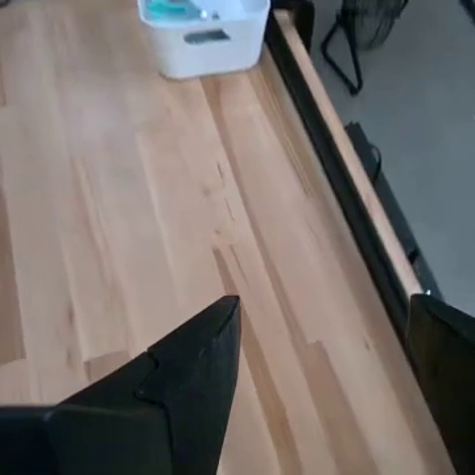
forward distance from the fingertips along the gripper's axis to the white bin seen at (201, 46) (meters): 0.42
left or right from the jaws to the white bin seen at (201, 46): left
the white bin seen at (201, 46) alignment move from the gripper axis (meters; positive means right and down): (-0.11, -0.09)
